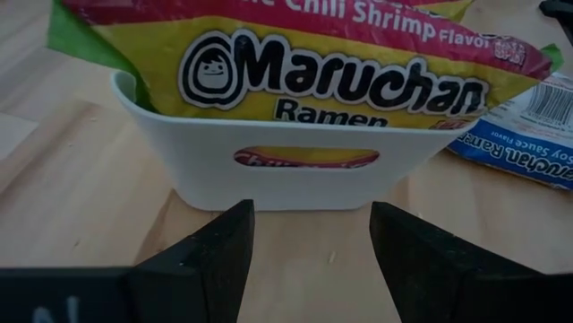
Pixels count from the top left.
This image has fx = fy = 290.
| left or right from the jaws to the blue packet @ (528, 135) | Right. |
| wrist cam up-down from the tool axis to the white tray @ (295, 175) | Up 0.8 cm. |
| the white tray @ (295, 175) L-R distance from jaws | Left 0.8 cm. |
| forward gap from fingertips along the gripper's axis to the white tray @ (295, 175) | 1.9 cm. |
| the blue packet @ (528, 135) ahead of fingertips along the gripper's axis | 9.5 cm. |
